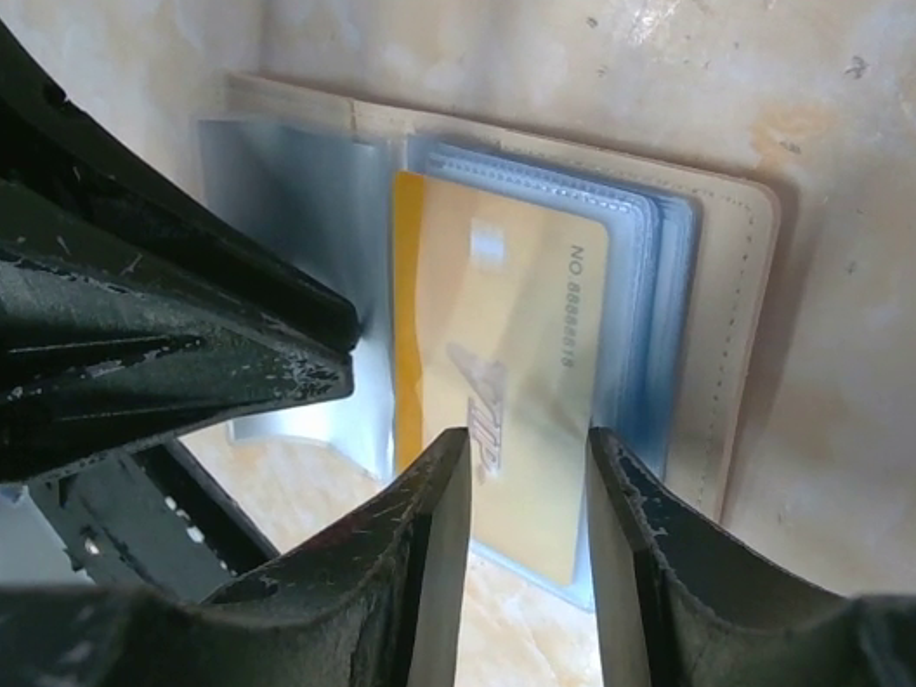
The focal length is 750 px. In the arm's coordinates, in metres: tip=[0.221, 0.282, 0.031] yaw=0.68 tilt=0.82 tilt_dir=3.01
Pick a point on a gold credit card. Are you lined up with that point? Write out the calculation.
Gold credit card: at (500, 257)
Spot straight below the gripper: (548, 432)
Error right in the image: about -0.010 m
Error up in the image: about 0.035 m
Image right, in the arm's axes = (cos(yaw), sin(yaw)) = (cos(0.68), sin(0.68)) = (0.778, 0.629)
Image up, in the arm's axes = (-sin(yaw), cos(yaw)) = (-0.629, 0.778)
Move = error right * image right + error up * image up = -0.010 * (0.778, 0.629) + 0.035 * (-0.629, 0.778) = (-0.030, 0.021) m
Target = tip + move = (0.221, 0.282) + (-0.030, 0.021) = (0.191, 0.303) m
Distance to move = sqrt((-0.030)^2 + 0.021^2) = 0.037 m
Lined up (within 0.02 m)? 0.037 >= 0.02, so no
